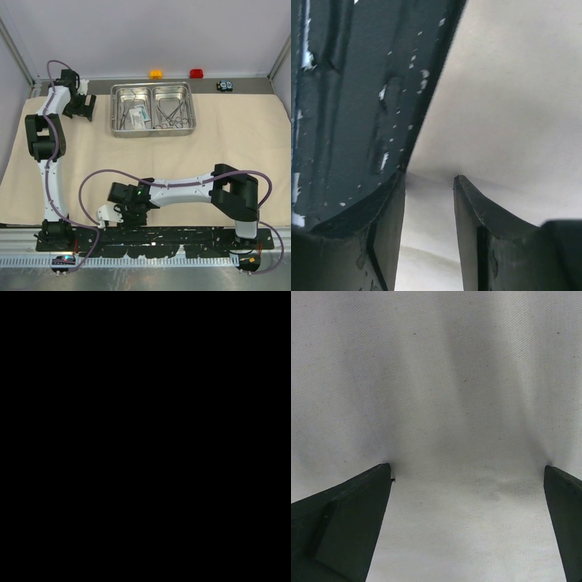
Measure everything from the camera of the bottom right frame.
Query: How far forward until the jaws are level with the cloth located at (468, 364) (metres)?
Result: 0.020 metres
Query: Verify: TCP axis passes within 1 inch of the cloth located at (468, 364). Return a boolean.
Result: false
